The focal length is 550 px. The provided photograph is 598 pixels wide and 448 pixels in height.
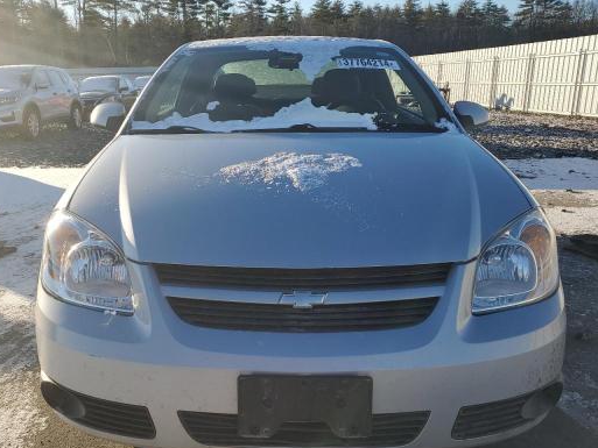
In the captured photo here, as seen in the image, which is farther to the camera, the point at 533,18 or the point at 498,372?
the point at 533,18

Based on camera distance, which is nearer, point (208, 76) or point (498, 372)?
point (498, 372)

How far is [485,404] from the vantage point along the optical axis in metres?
1.53

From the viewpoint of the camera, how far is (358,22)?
63.5 meters

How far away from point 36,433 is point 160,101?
1.69 metres

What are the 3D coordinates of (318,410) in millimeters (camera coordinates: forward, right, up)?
(1443, 52, -496)

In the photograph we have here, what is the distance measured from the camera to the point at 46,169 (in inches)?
324

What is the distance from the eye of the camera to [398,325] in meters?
1.52

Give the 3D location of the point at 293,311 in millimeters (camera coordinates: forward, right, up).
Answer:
(1508, -17, -242)

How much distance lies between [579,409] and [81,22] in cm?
6318

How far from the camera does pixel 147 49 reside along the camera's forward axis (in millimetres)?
57535

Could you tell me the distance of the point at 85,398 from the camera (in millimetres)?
1573

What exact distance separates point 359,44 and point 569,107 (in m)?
19.0

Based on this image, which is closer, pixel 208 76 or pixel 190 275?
pixel 190 275

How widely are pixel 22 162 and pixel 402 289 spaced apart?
29.6 ft

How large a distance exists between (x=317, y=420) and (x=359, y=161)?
3.30ft

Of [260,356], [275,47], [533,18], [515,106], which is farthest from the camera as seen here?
[533,18]

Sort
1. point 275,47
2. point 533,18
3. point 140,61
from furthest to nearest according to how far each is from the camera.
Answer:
point 533,18, point 140,61, point 275,47

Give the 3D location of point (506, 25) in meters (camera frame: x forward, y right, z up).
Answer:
(64.43, 23.82, 22.89)

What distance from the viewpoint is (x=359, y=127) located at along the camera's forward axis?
8.45 ft

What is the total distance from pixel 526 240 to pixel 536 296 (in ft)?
0.60

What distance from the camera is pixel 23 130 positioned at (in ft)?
38.7

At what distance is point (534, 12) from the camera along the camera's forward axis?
225 feet
